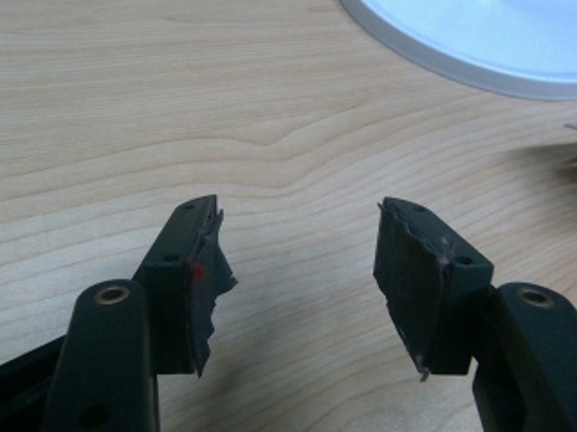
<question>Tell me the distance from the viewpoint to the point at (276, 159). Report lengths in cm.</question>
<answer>Around 17.7 cm</answer>
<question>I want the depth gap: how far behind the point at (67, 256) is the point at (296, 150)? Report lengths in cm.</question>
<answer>Around 4.8 cm</answer>
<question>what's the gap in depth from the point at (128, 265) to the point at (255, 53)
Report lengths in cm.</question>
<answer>Around 8.3 cm</answer>
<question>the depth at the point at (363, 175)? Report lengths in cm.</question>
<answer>Around 17.9 cm</answer>
